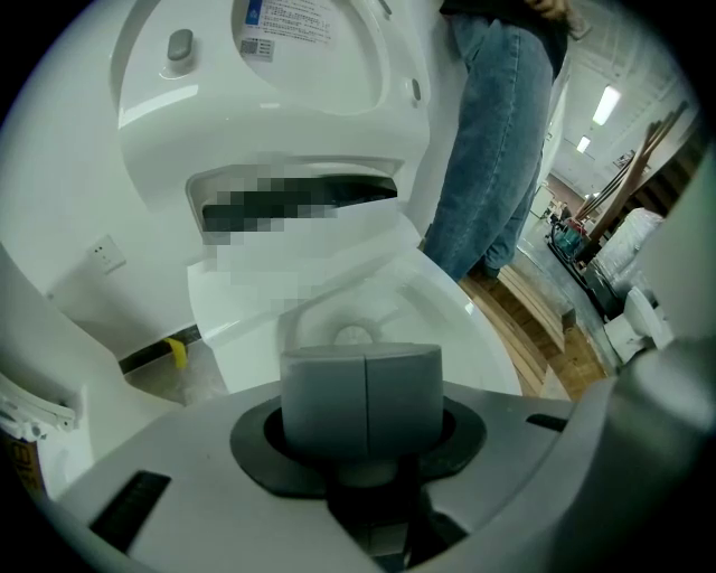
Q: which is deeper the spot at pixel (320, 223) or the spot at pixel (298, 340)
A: It would be the spot at pixel (298, 340).
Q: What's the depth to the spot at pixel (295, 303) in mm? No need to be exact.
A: About 210 millimeters from the camera.
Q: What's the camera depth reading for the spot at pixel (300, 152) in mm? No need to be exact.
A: 146 millimeters.
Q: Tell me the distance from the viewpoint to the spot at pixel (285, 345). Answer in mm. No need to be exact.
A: The spot at pixel (285, 345) sits about 214 millimeters away.
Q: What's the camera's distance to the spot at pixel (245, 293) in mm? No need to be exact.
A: The camera is 177 millimeters from the spot at pixel (245, 293).
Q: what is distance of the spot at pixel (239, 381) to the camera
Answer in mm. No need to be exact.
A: The camera is 151 millimeters from the spot at pixel (239, 381).
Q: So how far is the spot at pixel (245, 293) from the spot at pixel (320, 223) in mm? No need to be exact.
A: 125 millimeters
